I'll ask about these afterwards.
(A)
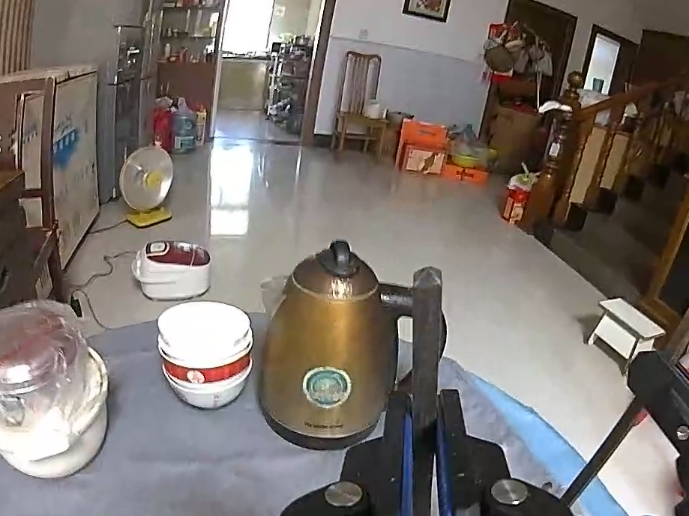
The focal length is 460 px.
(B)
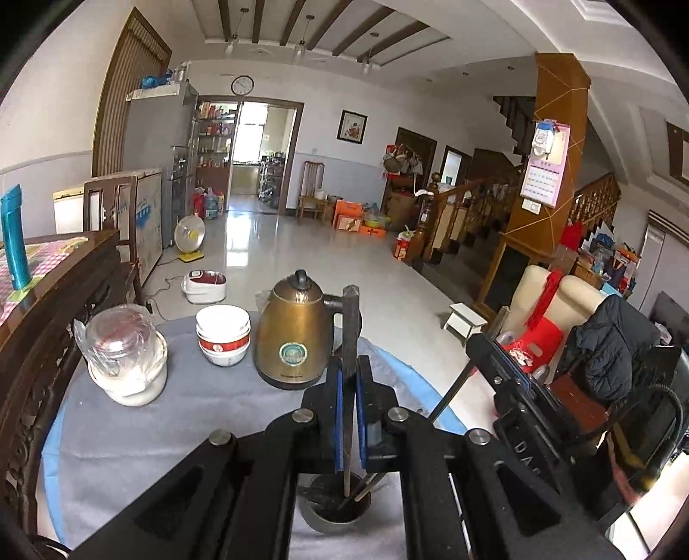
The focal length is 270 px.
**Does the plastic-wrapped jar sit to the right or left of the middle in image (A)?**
Left.

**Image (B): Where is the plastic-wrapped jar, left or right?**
Left.

